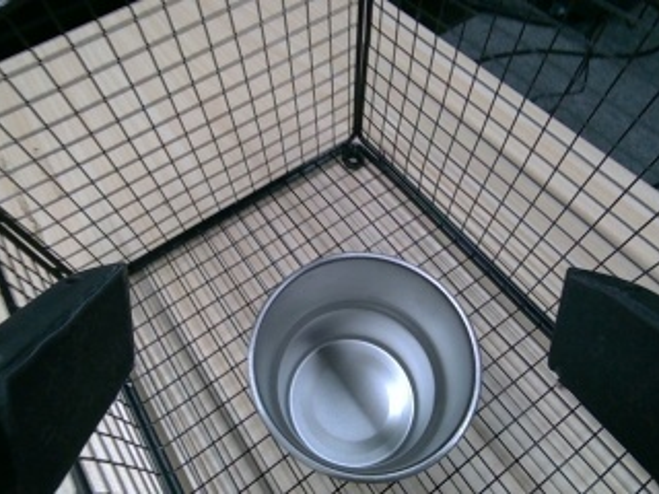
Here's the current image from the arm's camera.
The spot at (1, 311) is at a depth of 10 inches.
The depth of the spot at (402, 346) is 9 inches.
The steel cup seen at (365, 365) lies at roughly 9 inches from the camera.
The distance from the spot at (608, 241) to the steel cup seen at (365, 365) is 6 inches.
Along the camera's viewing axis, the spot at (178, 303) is 10 inches out.
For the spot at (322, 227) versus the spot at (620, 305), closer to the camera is the spot at (620, 305).
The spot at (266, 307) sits 6 inches from the camera.
